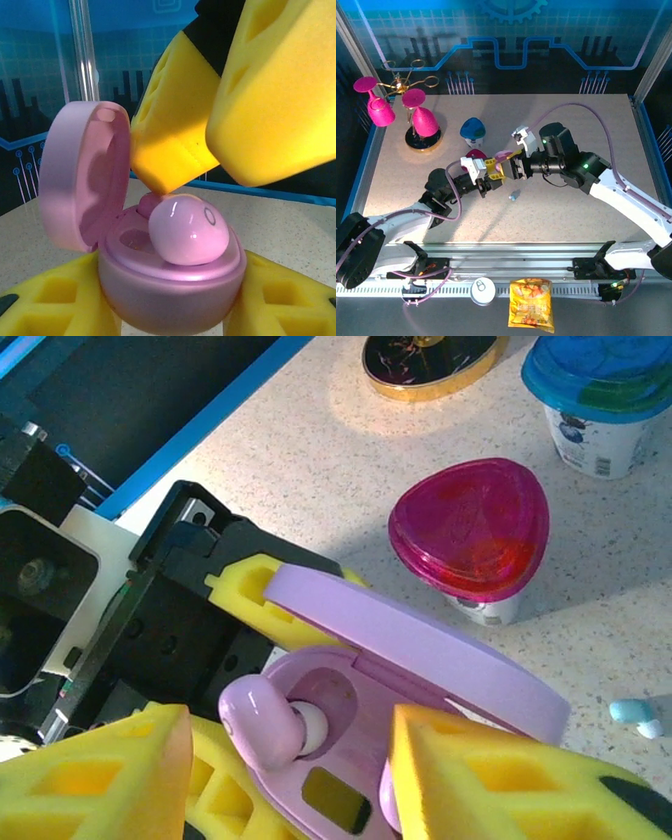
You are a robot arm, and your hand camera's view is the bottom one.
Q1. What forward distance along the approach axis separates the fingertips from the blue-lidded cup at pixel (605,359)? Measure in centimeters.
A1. 26.4 centimeters.

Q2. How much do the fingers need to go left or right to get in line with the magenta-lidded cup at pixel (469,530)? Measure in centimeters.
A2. Right by 11.1 centimeters.

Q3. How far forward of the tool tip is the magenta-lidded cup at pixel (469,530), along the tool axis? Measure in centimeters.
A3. 20.0 centimeters.

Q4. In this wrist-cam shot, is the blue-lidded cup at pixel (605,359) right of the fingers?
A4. Yes.

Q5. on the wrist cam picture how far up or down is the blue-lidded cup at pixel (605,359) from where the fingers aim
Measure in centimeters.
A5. Up by 4.9 centimeters.

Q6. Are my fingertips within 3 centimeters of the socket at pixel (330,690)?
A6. Yes.

